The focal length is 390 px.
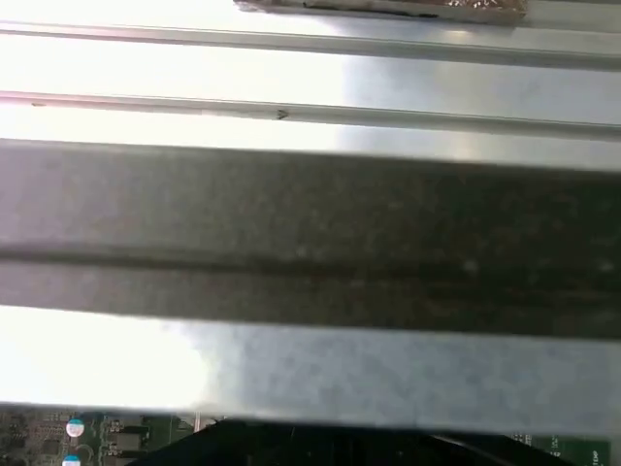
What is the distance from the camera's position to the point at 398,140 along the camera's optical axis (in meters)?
0.206

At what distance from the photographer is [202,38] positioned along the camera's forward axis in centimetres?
21.0

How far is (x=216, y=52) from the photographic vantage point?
0.209 meters

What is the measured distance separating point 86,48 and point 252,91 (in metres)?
0.095

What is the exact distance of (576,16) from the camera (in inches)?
8.32

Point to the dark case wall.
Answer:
(310, 233)

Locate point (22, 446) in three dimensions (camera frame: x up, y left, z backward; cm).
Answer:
(-9.2, 12.6, -16.9)

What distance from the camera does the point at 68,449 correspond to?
167 millimetres

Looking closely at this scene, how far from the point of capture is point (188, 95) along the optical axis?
20.6 cm

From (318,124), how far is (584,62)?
0.149 m

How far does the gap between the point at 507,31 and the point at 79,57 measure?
236 mm

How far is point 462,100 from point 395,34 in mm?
52

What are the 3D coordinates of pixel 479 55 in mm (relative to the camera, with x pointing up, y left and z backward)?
(99, -94, -209)

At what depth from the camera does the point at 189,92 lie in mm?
206

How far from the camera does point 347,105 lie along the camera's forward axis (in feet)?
0.677
